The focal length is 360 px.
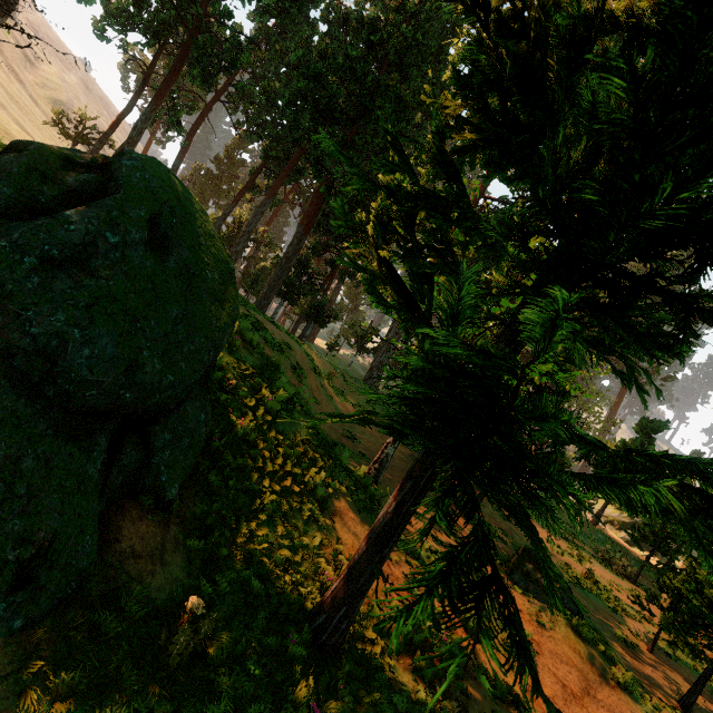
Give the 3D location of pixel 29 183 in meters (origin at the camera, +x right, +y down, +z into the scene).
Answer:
(-4.25, -2.25, 4.63)

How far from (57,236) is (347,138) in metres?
20.7

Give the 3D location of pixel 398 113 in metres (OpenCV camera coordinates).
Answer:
(2.57, -14.98, 21.94)

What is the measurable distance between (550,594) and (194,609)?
3763mm

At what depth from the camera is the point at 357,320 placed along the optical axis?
209 feet

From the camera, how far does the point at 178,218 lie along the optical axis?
6.22 m

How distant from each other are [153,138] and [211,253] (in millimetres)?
67113

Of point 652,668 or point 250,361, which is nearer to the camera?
point 250,361

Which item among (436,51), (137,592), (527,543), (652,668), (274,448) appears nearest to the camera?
(137,592)

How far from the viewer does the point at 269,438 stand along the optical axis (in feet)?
26.8

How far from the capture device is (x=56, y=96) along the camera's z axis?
69938mm

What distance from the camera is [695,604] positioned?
34.6 feet

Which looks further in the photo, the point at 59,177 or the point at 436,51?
the point at 436,51

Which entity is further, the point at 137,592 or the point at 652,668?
the point at 652,668

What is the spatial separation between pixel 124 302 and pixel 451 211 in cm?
455

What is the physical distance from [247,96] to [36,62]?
68057 millimetres

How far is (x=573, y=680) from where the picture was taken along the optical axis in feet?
25.5

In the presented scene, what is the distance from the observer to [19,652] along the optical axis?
3.20 m

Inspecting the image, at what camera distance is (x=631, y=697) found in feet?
26.5

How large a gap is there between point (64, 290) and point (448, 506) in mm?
4847

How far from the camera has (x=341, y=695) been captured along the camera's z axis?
188 inches

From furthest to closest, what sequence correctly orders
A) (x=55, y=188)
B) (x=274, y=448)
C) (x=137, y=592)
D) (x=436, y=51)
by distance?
(x=436, y=51), (x=274, y=448), (x=55, y=188), (x=137, y=592)

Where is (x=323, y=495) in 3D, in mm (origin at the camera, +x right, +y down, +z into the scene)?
(-765, 3228, 8297)
